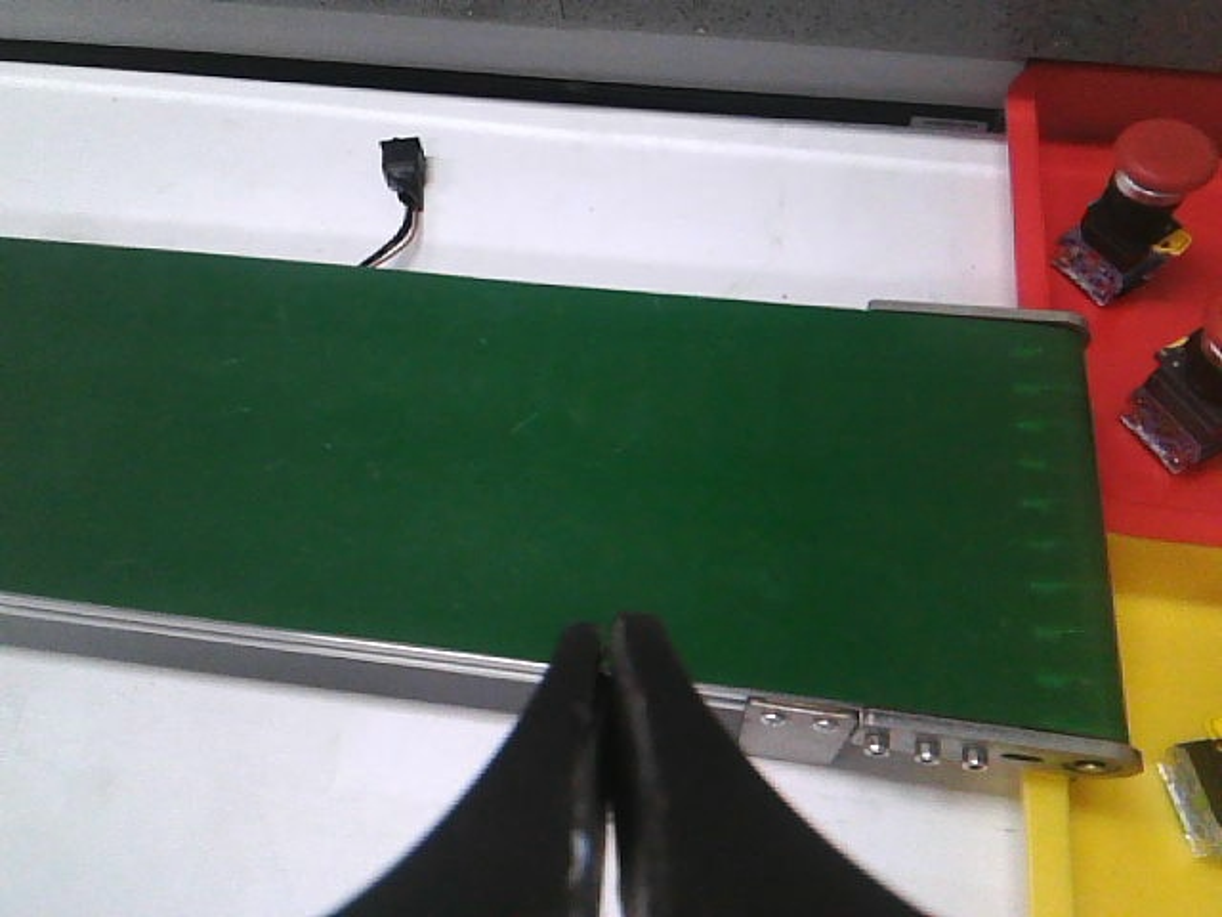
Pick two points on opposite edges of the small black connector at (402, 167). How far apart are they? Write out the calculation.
Real span ≈ 3.4 cm
Endpoints: (402, 138), (402, 201)
Span in pixels = 201 - 138 = 63 px
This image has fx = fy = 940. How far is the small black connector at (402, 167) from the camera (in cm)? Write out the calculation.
Distance = focal length * real span / span in pixels = 940 * 3.4 / 63 = 50.7 cm
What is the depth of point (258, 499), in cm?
32.7
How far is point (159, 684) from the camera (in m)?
0.368
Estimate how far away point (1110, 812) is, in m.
0.324
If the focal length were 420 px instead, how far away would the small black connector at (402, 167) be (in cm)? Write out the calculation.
Distance = focal length * real span / span in pixels = 420 * 3.4 / 63 = 22.7 cm
